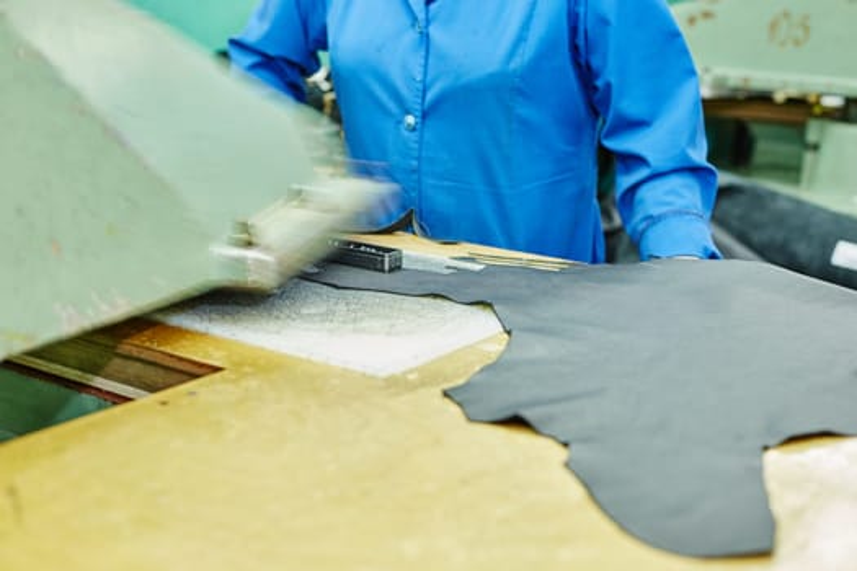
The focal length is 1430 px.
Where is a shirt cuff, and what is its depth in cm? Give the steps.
Position in the image: (678, 239)
Opposite edges: (640, 239), (712, 239)
Span in the image = 712 − 640 = 72 px
True span ≈ 11.0 cm
Distance from the camera = focal length × true span / span in the image = 1430 × 11.0 / 72 = 218.5 cm
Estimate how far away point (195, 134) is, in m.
1.841
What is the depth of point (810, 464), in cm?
153.1
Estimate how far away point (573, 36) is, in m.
2.339
